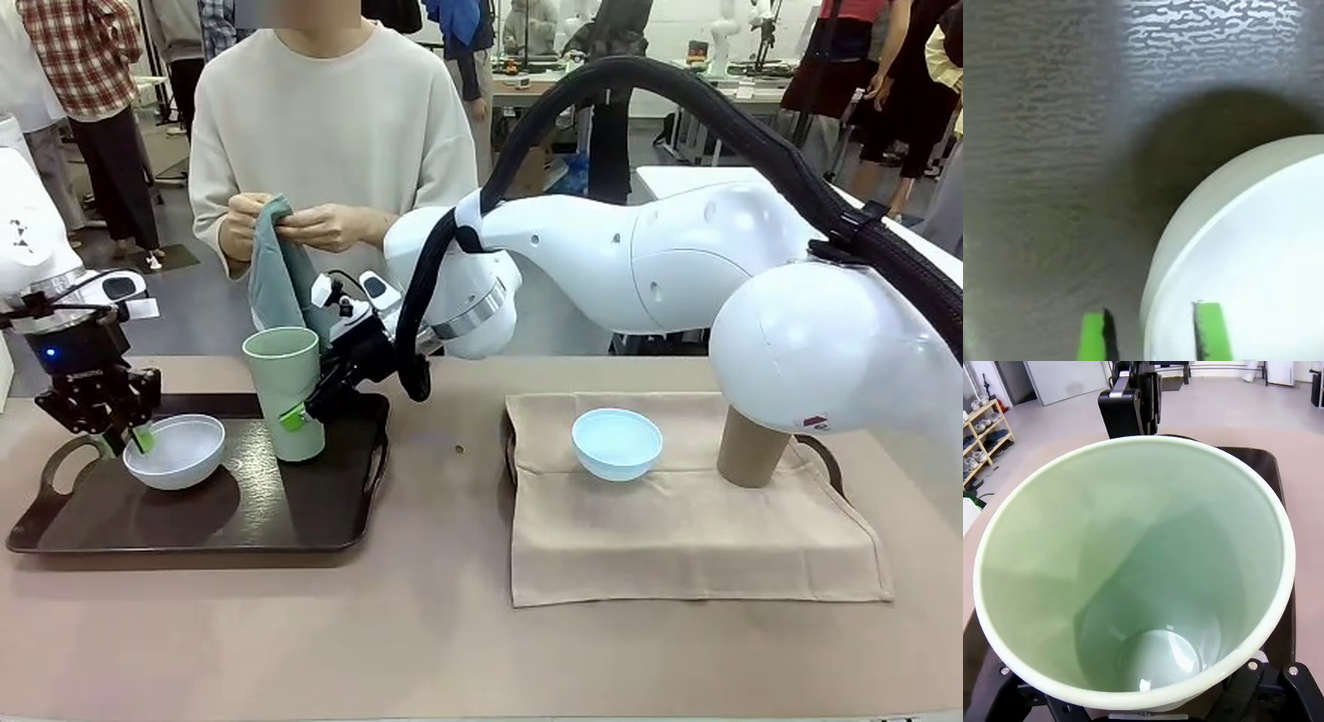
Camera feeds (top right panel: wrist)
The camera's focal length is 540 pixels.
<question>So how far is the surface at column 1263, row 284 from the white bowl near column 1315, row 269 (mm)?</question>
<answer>About 21mm</answer>
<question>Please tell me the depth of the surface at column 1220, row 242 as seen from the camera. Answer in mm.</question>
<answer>About 186mm</answer>
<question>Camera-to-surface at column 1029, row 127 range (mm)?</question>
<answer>About 169mm</answer>
